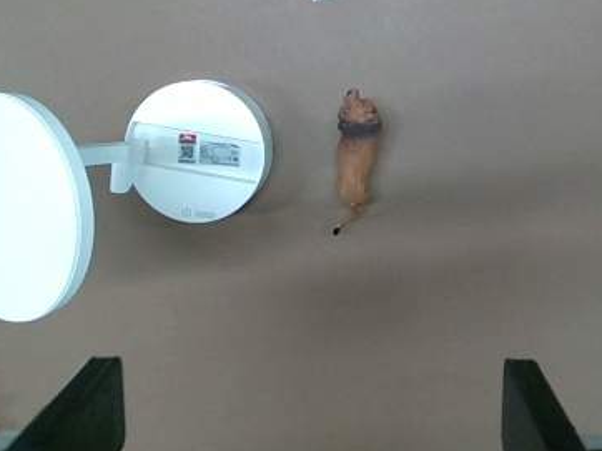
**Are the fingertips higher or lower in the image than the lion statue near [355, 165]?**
Lower.

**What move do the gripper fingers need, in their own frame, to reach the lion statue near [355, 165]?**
Right: 9 mm / up: 5 mm / forward: 341 mm.

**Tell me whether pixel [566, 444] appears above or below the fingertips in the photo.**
Below.

